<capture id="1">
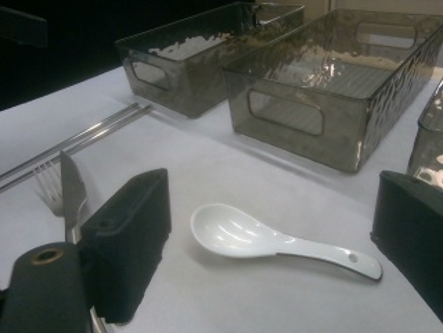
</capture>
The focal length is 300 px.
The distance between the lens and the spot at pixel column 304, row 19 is 46.9 cm.
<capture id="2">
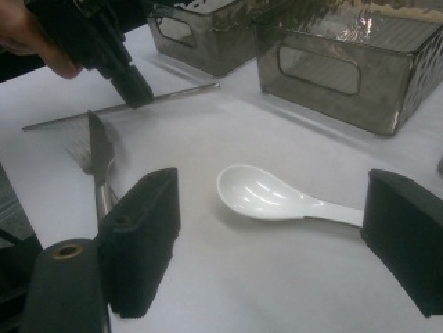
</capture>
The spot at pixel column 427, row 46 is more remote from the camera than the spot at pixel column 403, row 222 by 12.5 cm.
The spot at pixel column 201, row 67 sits 38.5 cm from the camera.
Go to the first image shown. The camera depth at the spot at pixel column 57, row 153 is 37.0 cm.
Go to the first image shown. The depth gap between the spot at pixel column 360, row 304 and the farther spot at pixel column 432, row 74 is 21.3 cm.
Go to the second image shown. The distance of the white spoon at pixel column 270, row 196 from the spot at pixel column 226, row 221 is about 3.7 cm.
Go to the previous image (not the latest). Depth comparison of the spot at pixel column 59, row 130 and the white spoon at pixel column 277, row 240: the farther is the spot at pixel column 59, row 130.
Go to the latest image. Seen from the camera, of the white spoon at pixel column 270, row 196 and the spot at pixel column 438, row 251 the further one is the white spoon at pixel column 270, row 196.
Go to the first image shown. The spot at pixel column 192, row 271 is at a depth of 21.8 cm.
